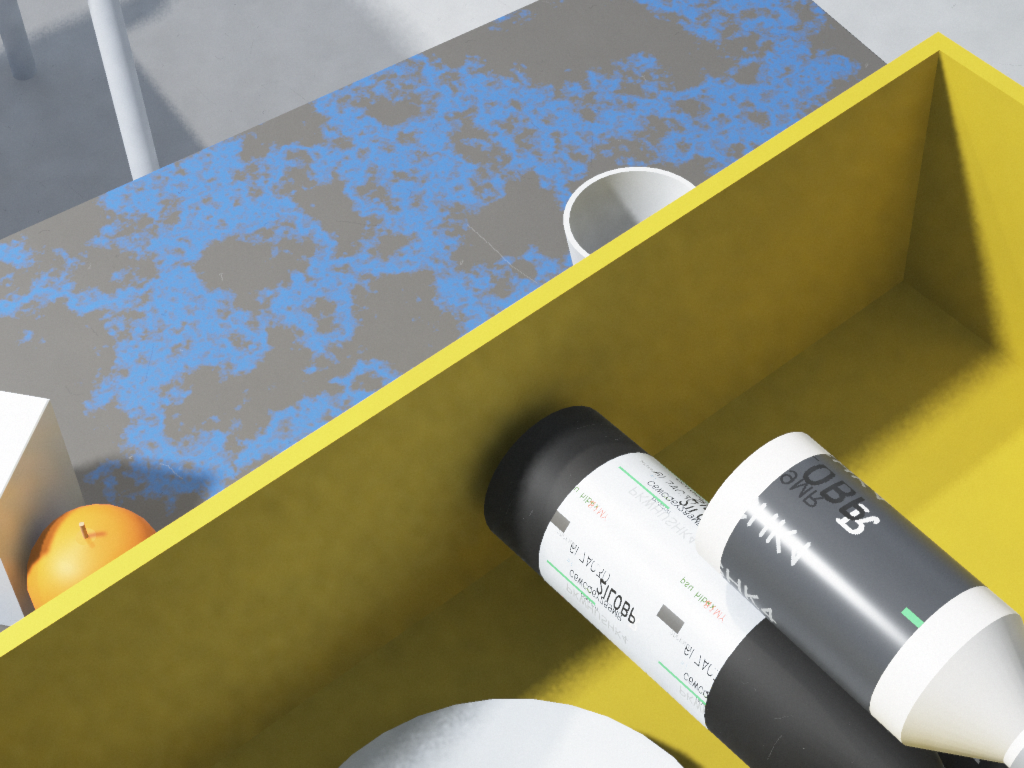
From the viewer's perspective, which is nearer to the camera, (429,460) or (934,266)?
(429,460)

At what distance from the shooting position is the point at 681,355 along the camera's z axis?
101.0cm

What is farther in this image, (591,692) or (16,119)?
(16,119)

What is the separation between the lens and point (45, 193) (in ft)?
7.175

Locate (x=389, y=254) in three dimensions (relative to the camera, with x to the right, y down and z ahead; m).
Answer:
(-0.070, -0.074, 1.159)

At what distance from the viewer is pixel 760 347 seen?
1061 mm

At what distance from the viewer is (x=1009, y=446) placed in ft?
3.439

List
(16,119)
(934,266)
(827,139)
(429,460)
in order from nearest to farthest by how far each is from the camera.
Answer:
(429,460)
(827,139)
(934,266)
(16,119)

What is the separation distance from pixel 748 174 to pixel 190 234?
0.375 metres

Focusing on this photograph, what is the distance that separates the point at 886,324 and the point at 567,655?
273 millimetres

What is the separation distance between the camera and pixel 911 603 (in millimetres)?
772

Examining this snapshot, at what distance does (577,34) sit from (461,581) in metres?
0.427

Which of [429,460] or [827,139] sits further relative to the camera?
[827,139]

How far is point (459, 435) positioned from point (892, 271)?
314mm

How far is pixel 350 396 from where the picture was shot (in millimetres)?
1092

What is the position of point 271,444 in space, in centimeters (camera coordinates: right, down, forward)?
(-12.8, 3.2, 107.3)

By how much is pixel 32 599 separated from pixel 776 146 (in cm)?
41.6

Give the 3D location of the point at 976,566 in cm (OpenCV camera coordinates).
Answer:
(23.0, 9.0, 100.1)

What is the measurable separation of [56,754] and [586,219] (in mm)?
408

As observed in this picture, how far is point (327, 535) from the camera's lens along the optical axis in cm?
89.5

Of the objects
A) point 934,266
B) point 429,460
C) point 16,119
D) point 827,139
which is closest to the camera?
point 429,460

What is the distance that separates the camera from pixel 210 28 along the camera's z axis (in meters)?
2.353

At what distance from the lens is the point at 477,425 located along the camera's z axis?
922 mm
